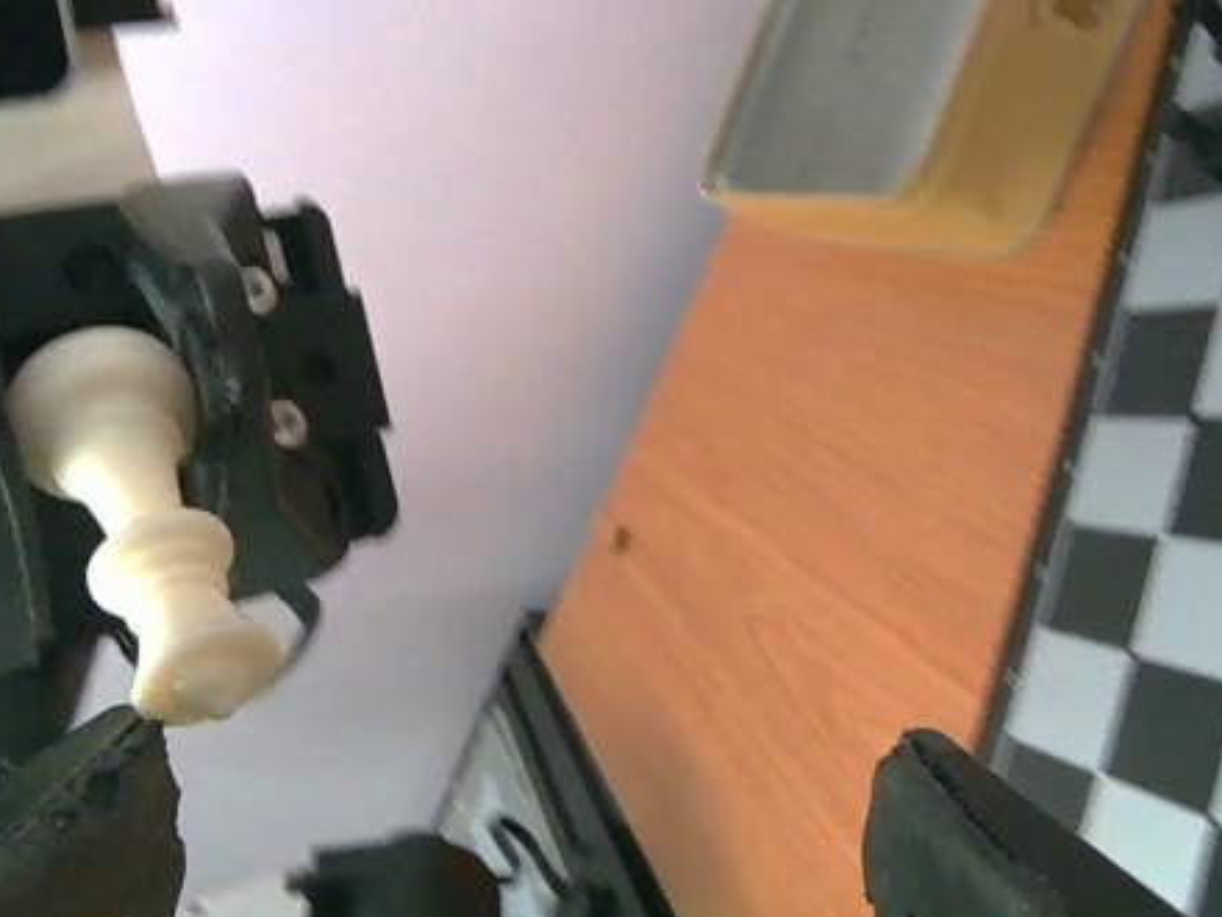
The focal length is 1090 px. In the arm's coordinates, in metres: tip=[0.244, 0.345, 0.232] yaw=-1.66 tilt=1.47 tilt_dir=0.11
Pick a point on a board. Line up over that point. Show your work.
Board: pixel (1201, 693)
Going straight down, the gripper lands at: (534, 765)
Gap right in the image ≈ -0.050 m (as if seen from straight overhead; perspective puts the point's pixel right of the landing spot)
Gap up in the image ≈ 0.098 m
Image right, in the arm's axes = (cos(yaw), sin(yaw)) = (cos(-1.66), sin(-1.66)) = (-0.089, -0.996)
Image up, in the arm's axes = (-sin(yaw), cos(yaw)) = (0.996, -0.089)
Move = gap right · image right + gap up · image up = -0.050 · (-0.089, -0.996) + 0.098 · (0.996, -0.089) = (0.102, 0.041) m
Goal = tip + move = (0.244, 0.345) + (0.102, 0.041) = (0.346, 0.386) m
Distance to move = √(0.102² + 0.041²) = 0.110 m
Lined up already (within 0.02 m)? 0.110 ≥ 0.02, so no
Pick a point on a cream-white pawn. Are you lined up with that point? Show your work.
Cream-white pawn: pixel (104, 407)
Going straight down, the gripper lands at: (534, 765)
Gap right in the image ≈ -0.006 m
Gap up in the image ≈ 0.031 m
Image right, in the arm's axes = (cos(yaw), sin(yaw)) = (cos(-1.66), sin(-1.66)) = (-0.089, -0.996)
Image up, in the arm's axes = (-sin(yaw), cos(yaw)) = (0.996, -0.089)
Move = gap right · image right + gap up · image up = -0.006 · (-0.089, -0.996) + 0.031 · (0.996, -0.089) = (0.031, 0.003) m
Goal = tip + move = (0.244, 0.345) + (0.031, 0.003) = (0.275, 0.348) m
Distance to move = √(0.031² + 0.003²) = 0.031 m
Lined up (within 0.02 m)? 0.031 ≥ 0.02, so no
